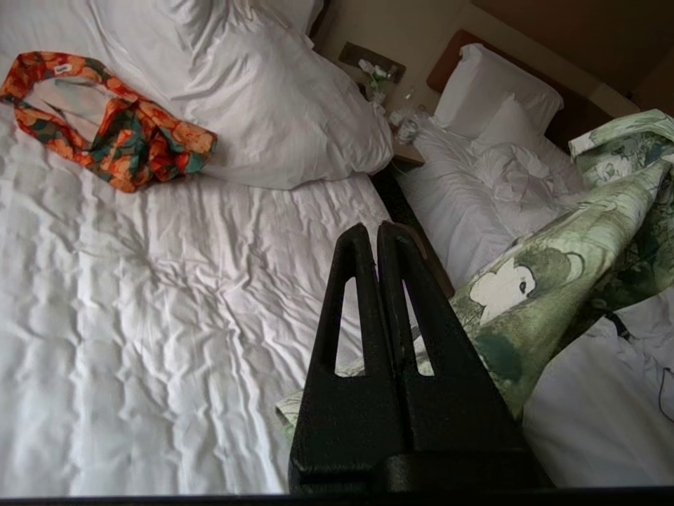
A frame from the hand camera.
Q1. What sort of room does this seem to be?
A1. A bedroom, possibly a hotel room

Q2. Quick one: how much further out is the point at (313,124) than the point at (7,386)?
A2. ~60 centimeters

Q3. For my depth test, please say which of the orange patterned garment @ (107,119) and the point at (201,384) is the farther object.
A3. The orange patterned garment @ (107,119)

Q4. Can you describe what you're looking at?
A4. A black gripper is over a room with white-covered beds, with an orange patterned piece of clothing lying on the bedding and a green patterned piece of fabric to the right.

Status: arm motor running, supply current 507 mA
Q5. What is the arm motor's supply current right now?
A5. The arm motor's supply current is 507 mA.

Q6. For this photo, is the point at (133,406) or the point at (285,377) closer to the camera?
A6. The point at (133,406)

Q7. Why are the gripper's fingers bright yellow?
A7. They aren't yellow; the gripper's fingers are black.

